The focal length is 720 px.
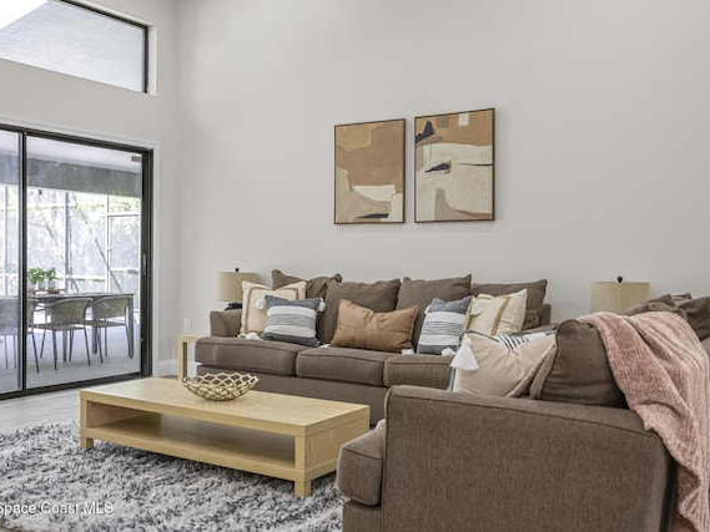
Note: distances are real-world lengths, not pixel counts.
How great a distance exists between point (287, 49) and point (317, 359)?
108 inches

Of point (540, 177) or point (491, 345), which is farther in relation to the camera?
point (540, 177)

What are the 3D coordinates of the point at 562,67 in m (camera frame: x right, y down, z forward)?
(1.37, -1.32, 4.78)

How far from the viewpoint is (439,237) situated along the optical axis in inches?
206

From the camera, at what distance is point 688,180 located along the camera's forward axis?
439cm

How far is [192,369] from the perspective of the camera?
20.9ft

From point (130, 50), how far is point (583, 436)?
5.54 metres

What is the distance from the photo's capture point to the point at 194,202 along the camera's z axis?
6.45m

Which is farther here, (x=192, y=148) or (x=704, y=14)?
(x=192, y=148)

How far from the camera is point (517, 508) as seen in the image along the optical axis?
1.95 metres

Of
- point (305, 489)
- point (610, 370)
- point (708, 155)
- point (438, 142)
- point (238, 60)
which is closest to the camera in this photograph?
point (610, 370)

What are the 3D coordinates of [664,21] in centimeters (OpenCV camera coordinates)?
(191, -151, 447)

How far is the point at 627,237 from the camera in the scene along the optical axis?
4576mm

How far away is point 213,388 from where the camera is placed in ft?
11.5

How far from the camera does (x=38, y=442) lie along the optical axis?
3.95 m

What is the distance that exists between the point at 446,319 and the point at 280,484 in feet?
5.35

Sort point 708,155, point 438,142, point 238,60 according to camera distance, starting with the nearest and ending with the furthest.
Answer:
point 708,155, point 438,142, point 238,60

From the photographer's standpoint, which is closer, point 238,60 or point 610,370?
point 610,370

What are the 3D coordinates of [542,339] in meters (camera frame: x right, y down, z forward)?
(0.59, 0.23, 2.27)

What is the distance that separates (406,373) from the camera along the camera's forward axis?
4213 mm

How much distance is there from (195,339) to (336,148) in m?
1.83

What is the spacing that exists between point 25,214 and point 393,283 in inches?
111

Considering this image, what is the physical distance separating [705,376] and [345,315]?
2.98 meters
